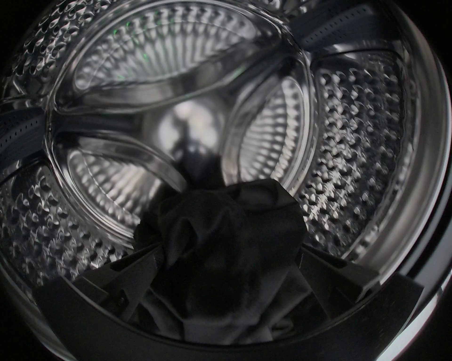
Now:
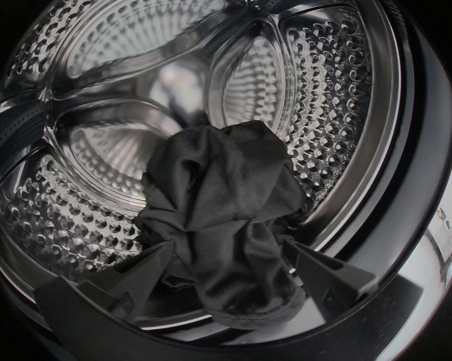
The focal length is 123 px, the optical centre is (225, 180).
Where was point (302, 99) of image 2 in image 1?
[324, 152]
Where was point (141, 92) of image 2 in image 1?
[147, 128]
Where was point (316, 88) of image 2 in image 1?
[342, 142]
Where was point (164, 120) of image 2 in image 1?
[170, 165]
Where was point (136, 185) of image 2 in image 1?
[133, 220]
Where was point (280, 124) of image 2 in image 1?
[297, 175]
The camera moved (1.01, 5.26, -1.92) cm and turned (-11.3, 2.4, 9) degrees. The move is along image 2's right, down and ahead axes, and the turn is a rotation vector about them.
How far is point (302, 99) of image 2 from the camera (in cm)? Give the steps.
Same point in image 1: (324, 152)
Lens distortion: too large to triangulate
Depth ≈ 21.5 cm
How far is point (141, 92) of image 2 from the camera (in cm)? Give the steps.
Same point in image 1: (147, 128)
Lens distortion: too large to triangulate
Depth ≈ 12.5 cm
